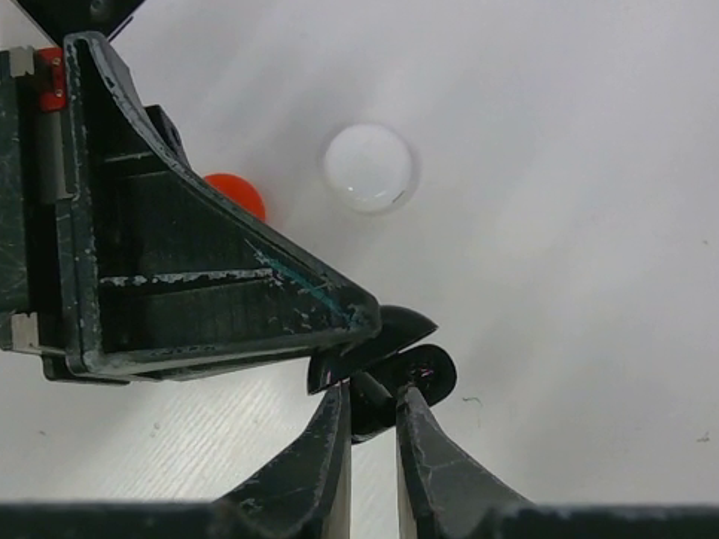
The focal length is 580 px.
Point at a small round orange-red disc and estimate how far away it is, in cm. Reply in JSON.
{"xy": [243, 189], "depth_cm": 32.5}
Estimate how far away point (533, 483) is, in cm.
31.1
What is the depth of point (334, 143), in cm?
32.4
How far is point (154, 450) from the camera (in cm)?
32.5
